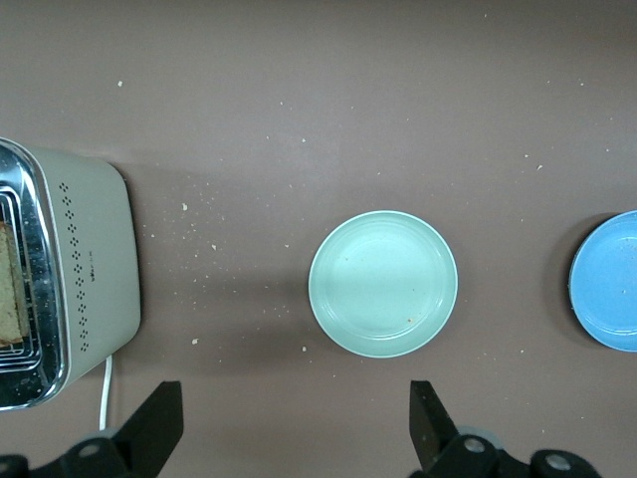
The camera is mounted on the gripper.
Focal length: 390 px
Which way, left or right, is the correct direction to pan the camera to centre the toaster located at (71, 275)? Answer: left
Should a centred tool travel towards or away from the right side of the frame to grab the toaster located at (71, 275)? Answer: away from
